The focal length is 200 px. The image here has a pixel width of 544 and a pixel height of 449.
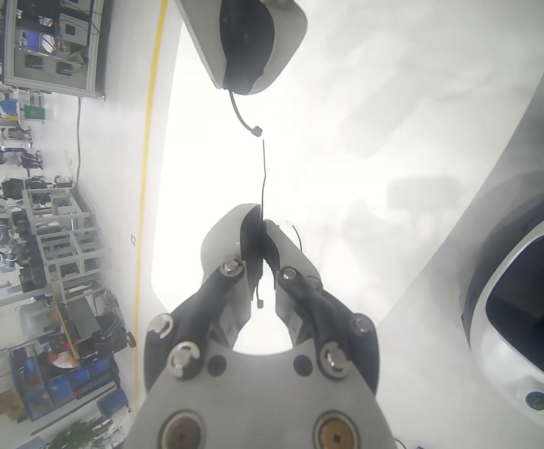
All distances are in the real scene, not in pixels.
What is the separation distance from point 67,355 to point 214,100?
175.51 inches

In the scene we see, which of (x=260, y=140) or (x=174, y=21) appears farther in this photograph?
(x=174, y=21)

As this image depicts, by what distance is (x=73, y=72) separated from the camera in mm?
2039

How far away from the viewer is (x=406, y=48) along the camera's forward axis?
0.690 feet

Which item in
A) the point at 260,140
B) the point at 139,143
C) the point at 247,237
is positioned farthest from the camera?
the point at 139,143

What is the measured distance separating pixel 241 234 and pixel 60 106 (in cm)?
571.0

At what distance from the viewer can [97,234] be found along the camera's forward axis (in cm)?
334.4

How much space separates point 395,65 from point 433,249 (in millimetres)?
218

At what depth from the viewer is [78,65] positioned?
2.044m

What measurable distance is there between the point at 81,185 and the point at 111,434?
4944 mm

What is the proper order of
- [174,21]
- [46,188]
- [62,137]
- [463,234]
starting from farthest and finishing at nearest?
[62,137] > [46,188] > [174,21] > [463,234]

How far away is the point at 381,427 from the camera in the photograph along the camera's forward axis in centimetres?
5.0

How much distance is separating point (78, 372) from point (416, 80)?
5.393m

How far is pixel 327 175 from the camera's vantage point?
0.289 m

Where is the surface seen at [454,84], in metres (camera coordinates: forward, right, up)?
(0.193, 0.199, 0.146)

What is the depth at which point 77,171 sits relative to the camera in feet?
11.620

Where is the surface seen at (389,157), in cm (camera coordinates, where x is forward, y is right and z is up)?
(24.1, 15.2, 8.1)

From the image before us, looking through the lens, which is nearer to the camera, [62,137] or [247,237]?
[247,237]

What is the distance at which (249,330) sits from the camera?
443 mm

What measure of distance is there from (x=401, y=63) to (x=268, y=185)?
0.760 ft

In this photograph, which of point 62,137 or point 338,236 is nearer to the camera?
point 338,236

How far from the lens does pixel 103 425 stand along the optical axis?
3588mm

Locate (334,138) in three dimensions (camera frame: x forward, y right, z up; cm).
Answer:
(27.6, 9.6, 11.8)
